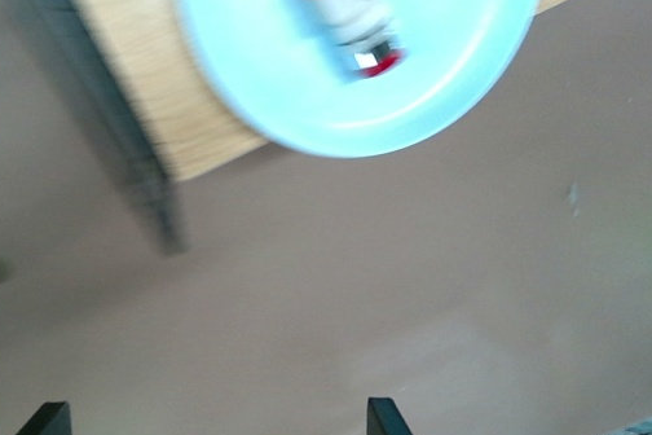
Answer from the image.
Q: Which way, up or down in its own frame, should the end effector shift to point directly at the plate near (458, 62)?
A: up
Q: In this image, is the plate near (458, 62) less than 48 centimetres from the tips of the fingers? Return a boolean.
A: true
